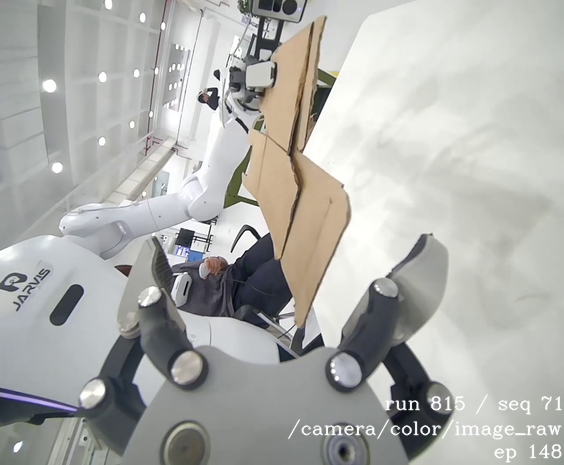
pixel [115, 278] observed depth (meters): 0.398
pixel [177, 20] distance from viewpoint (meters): 5.439
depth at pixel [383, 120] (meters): 0.376
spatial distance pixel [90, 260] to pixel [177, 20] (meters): 8.028
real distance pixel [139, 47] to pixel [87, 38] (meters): 1.734
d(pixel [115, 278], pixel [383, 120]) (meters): 0.596
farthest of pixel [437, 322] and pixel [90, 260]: pixel [90, 260]
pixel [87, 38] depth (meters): 3.747
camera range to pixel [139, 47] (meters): 5.195
